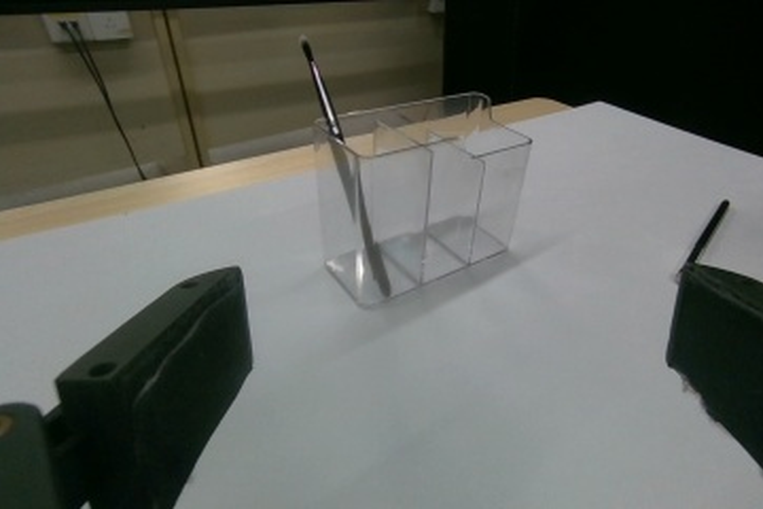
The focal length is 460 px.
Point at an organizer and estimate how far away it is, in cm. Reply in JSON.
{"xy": [420, 177], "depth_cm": 25.1}
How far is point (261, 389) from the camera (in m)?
0.23
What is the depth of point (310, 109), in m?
1.60
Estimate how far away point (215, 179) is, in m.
0.45
